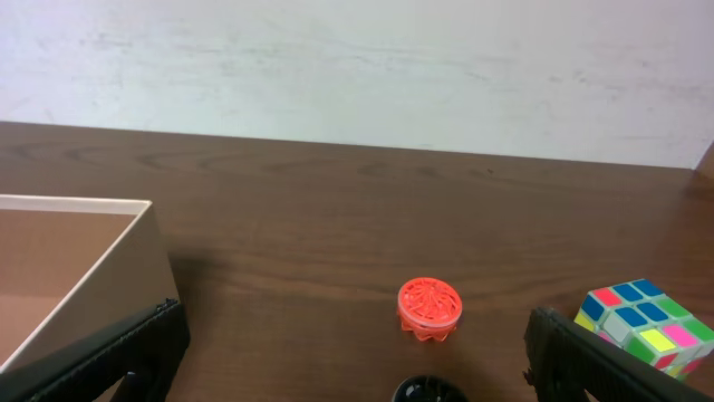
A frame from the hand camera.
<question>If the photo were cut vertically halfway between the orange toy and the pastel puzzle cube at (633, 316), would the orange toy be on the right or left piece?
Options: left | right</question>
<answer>left</answer>
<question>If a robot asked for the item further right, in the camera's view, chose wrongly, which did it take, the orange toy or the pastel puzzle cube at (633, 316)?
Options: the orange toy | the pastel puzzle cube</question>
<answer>the orange toy</answer>
